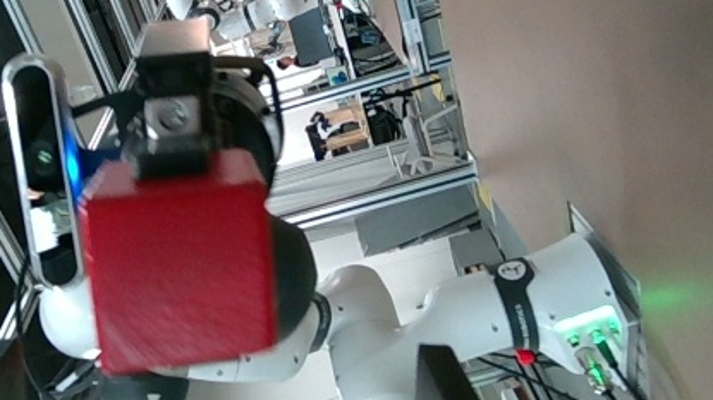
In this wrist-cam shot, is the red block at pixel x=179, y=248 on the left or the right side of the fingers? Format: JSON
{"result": "left"}
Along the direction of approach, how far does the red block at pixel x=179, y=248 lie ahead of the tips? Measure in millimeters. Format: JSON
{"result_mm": 71}
